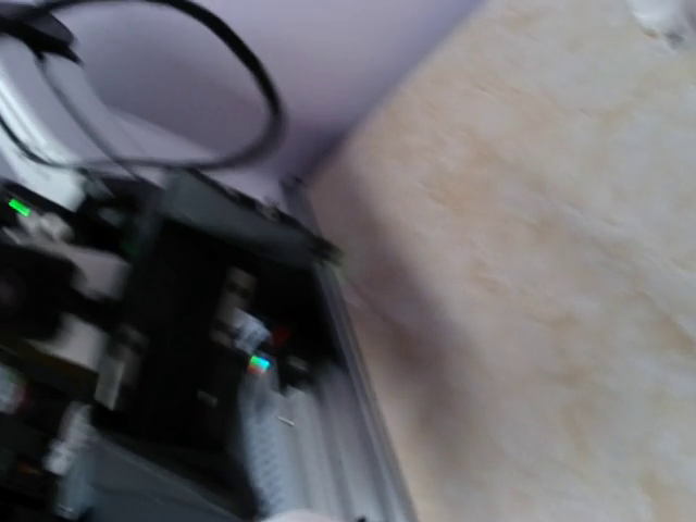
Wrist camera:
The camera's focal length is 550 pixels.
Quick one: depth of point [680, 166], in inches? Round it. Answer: Roughly 12 inches
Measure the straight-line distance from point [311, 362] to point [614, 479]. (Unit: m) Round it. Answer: Roughly 0.27 metres
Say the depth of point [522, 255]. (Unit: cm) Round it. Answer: Roughly 36 centimetres
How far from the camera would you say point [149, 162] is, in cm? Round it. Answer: Roughly 45 centimetres
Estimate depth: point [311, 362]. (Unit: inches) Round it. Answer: Roughly 18 inches
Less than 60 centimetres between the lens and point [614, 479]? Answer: Yes
